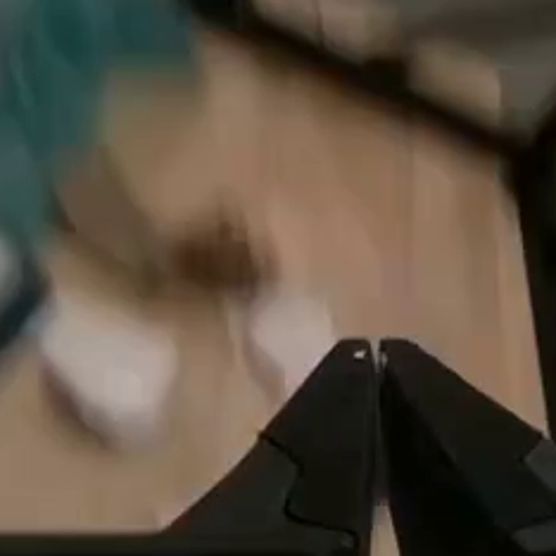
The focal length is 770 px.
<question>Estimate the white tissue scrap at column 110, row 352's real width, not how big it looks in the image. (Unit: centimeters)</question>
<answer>7.2 centimeters</answer>
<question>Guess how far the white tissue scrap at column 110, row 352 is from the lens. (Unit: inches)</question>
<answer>17.0 inches</answer>
